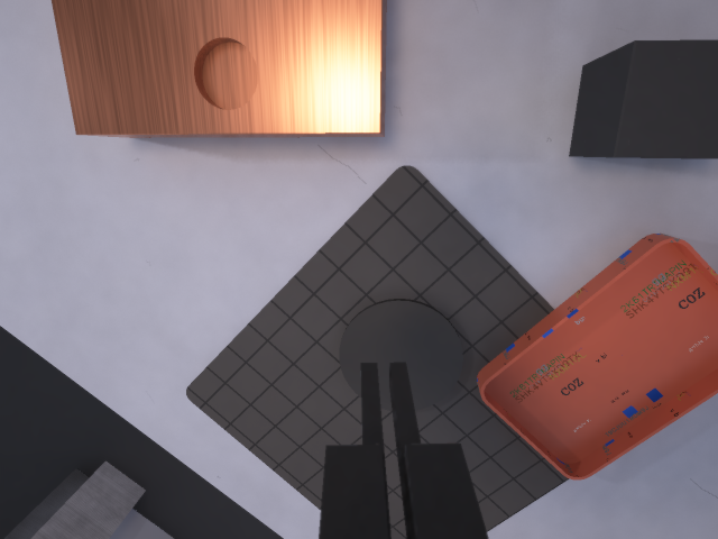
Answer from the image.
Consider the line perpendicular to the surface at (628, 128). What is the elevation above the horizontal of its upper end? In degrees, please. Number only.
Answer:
90
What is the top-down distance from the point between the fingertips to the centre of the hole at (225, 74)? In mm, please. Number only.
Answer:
152
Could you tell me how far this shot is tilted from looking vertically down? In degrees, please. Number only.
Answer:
17
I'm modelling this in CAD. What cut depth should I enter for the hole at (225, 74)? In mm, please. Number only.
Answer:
9
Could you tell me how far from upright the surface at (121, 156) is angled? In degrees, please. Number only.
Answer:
90
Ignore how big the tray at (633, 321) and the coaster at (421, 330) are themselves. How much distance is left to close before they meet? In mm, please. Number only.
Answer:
13
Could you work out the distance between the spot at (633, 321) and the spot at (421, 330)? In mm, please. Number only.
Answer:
139
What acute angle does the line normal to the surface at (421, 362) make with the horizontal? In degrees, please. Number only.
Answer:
90
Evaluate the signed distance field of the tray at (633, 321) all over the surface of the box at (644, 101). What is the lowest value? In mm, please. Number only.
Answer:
45
